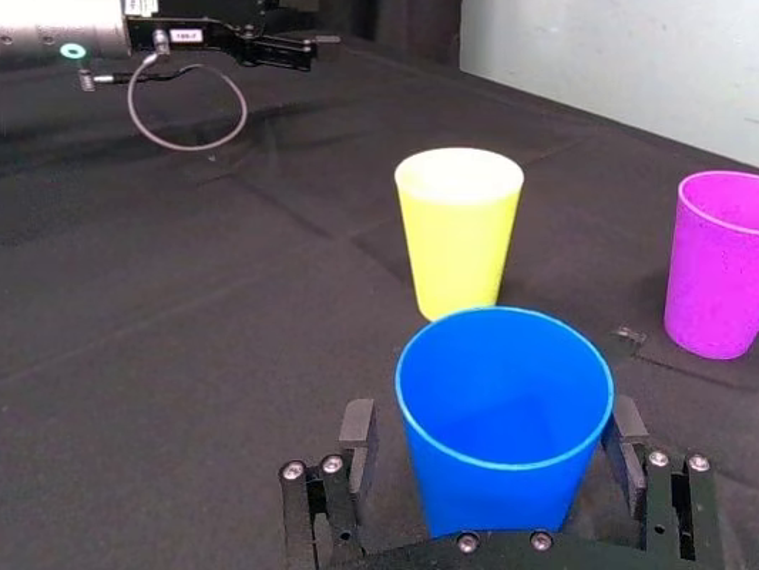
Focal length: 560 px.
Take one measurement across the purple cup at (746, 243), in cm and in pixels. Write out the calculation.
Physical size ≈ 9.4 cm
Endpoints: (731, 358), (755, 176)
Apparent size = √((755 - 731)² + (358 - 176)²) = 184 px
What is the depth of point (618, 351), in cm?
29.1
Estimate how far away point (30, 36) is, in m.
0.36
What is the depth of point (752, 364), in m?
0.28
